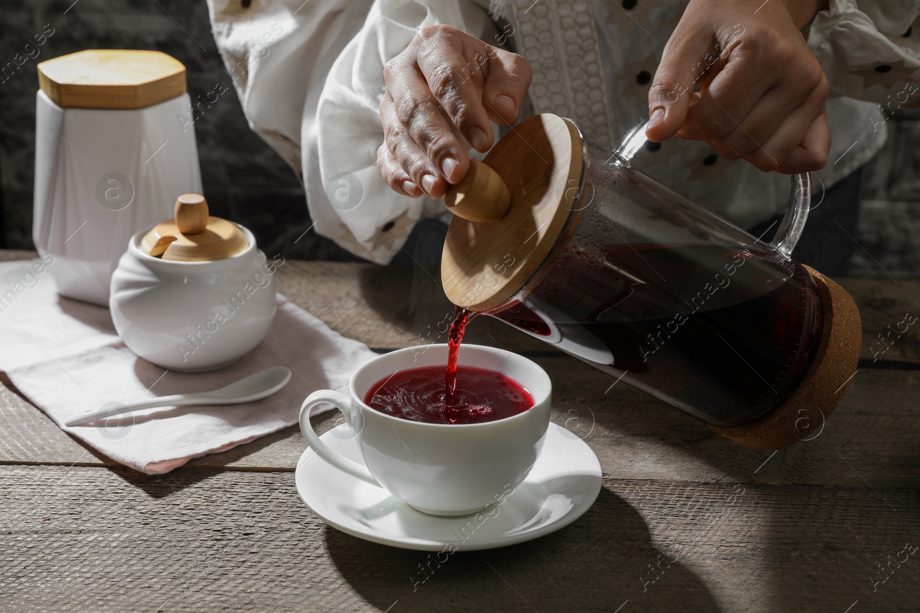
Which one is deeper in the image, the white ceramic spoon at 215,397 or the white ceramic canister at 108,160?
The farther one is the white ceramic canister.
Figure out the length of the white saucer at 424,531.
Probably 5.5 in.
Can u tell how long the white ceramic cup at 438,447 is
It comes to about 4.4 in.
